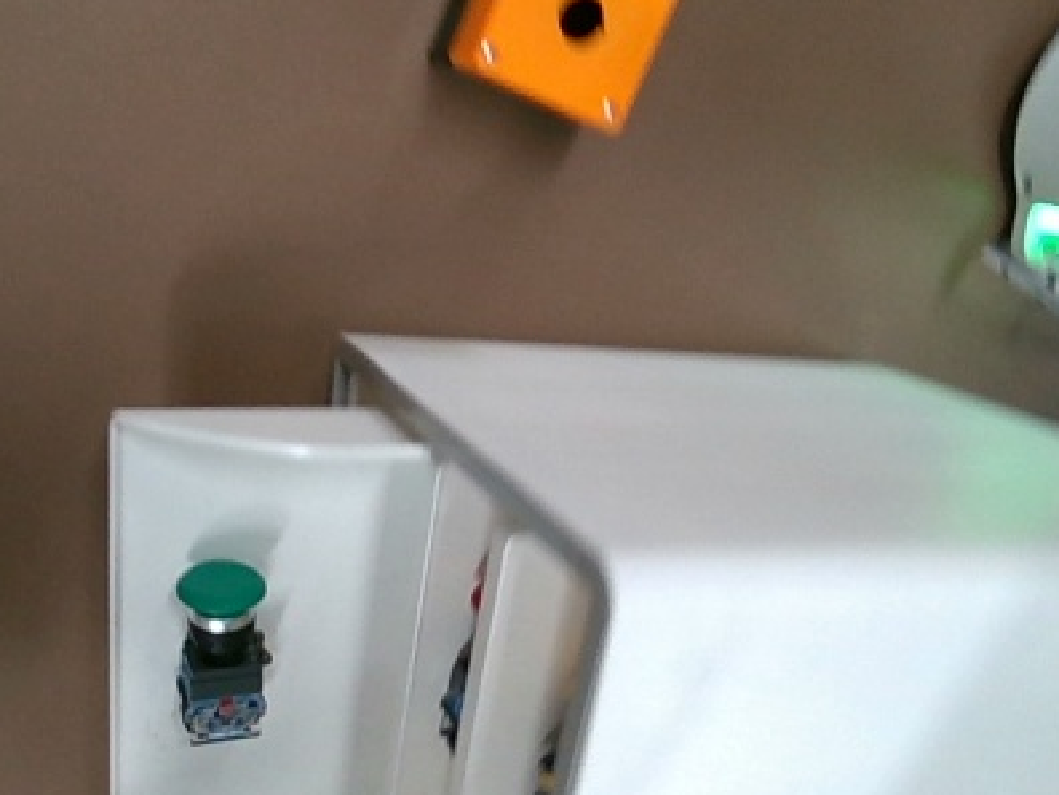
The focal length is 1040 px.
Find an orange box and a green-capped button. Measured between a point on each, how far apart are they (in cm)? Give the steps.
Orange box: pixel (573, 4), depth ≈ 44.7 cm
Green-capped button: pixel (220, 590), depth ≈ 45.1 cm
Offset in the image plane ≈ 29.7 cm
Depth offset = 45.1 - 44.7 = 0.4 cm
Straight-line distance = √(offset in the image plane² + depth offset²) = √(29.7² + 0.4²) = 29.7 cm
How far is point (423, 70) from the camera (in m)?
0.49
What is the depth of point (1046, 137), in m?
0.58
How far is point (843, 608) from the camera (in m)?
0.31
